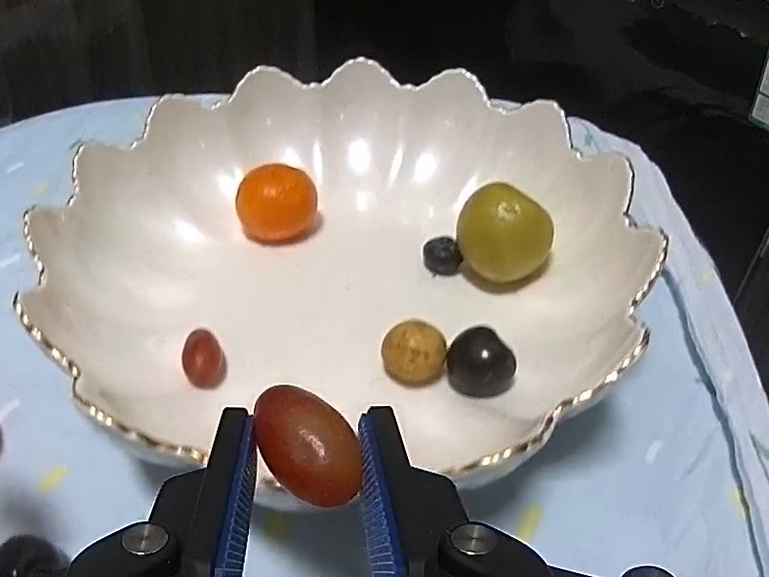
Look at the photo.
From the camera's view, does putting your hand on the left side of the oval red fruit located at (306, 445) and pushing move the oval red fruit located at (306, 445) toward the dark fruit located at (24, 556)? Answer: No.
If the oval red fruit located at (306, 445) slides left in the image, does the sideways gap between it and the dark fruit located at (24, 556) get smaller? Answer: Yes.
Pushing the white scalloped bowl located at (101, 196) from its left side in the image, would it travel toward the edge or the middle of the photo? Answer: The middle.
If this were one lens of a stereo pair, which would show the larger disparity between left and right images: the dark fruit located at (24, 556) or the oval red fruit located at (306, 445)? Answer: The oval red fruit.
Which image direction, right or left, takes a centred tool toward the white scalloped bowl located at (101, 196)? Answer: Left.
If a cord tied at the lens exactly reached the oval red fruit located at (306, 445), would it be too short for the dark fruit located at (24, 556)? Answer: Yes.
